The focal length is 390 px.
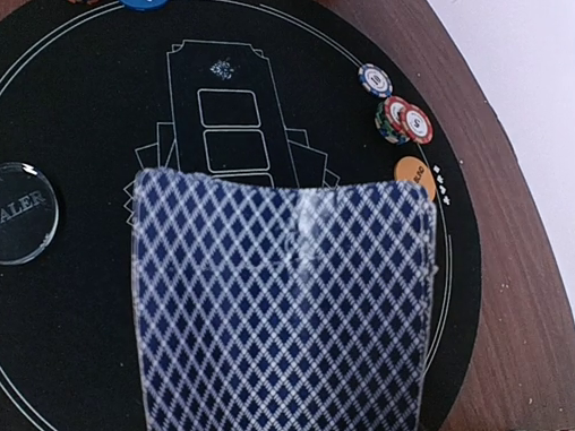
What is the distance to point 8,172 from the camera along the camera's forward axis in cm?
19.2

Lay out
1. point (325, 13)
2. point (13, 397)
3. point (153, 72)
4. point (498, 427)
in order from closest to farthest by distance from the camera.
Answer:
point (13, 397) → point (153, 72) → point (498, 427) → point (325, 13)

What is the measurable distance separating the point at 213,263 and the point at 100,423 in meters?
0.184

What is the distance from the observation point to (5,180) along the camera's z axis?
18.9cm

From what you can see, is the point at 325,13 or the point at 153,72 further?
the point at 325,13

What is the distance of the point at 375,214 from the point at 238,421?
45mm

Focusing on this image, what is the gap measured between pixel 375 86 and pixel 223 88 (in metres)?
0.155

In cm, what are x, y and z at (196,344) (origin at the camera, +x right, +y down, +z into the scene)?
(-1.5, 2.2, 6.1)

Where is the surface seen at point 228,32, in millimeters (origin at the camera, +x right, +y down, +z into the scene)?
(-51, -156, 300)

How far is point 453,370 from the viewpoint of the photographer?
0.961ft

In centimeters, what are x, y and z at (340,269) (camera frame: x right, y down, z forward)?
(0.9, 1.0, 6.7)

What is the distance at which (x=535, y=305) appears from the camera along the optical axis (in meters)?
0.379

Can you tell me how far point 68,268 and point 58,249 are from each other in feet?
0.043

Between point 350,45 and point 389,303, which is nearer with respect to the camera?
point 389,303

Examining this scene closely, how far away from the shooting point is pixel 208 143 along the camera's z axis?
261mm

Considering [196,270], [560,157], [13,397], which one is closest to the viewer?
[196,270]

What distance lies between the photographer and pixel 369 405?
2.58 inches

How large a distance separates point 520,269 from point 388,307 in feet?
1.318

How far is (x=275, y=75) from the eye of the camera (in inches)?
12.06

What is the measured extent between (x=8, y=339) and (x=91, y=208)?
3.71 inches

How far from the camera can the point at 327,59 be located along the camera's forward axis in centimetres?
34.0

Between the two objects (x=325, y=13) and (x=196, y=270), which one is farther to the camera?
(x=325, y=13)

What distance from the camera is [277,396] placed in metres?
0.063
